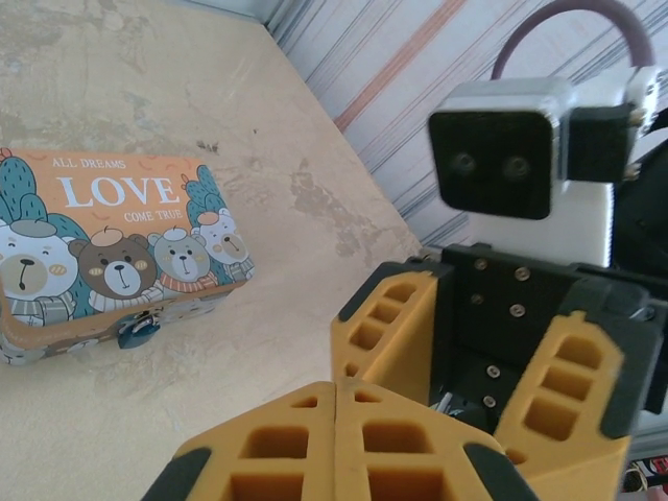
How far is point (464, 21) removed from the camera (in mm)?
663

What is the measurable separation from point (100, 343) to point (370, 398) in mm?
299

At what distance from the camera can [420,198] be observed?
0.79 metres

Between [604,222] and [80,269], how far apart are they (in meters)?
0.28

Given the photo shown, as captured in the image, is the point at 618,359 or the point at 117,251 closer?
the point at 618,359

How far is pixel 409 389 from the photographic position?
155 mm

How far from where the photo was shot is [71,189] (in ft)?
0.93

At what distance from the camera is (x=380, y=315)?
0.15 metres

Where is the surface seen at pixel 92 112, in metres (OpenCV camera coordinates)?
(-0.247, -0.143, 0.420)

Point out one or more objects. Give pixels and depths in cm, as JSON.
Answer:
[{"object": "padlock", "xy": [137, 332], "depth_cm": 31.0}, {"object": "orange-and-teal box", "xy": [115, 224], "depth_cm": 29.1}]

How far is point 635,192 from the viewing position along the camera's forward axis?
7.14 inches

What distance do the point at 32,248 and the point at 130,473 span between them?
0.543 ft

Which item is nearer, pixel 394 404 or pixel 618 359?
pixel 394 404

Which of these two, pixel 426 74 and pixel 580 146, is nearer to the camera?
pixel 580 146

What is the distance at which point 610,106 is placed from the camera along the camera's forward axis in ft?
0.40

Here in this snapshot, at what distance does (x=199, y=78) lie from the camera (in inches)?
22.32

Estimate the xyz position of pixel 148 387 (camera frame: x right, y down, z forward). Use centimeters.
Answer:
(-14.3, 10.7, 31.8)

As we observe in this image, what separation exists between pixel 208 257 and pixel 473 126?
0.25m
